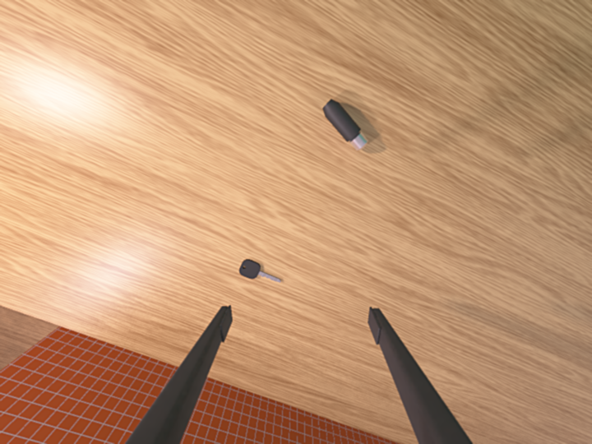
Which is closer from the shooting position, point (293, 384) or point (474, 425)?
point (293, 384)

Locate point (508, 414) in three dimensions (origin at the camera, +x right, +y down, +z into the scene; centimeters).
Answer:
(33.1, 30.0, 34.0)

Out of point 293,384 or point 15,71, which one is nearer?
point 15,71

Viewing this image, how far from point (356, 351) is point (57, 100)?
43.7 centimetres

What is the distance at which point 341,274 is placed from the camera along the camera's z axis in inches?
10.33

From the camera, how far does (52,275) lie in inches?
10.64

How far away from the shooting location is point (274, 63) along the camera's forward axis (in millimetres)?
193

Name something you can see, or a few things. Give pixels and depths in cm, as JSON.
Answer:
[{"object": "key", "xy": [254, 270], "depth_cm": 25.9}, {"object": "plug", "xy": [344, 124], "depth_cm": 19.3}]

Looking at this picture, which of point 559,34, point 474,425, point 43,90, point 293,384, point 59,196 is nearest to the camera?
point 559,34

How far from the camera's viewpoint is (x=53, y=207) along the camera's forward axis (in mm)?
241

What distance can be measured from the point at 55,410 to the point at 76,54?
643 mm

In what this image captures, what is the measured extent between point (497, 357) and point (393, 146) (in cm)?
33.0

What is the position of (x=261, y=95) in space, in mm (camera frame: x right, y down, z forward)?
(-32, -117, 202)

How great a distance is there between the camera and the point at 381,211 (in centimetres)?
23.6

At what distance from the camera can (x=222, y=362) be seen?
0.31 metres

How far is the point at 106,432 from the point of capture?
17.35 inches

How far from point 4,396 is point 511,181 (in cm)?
89.1

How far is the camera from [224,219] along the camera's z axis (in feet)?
0.79
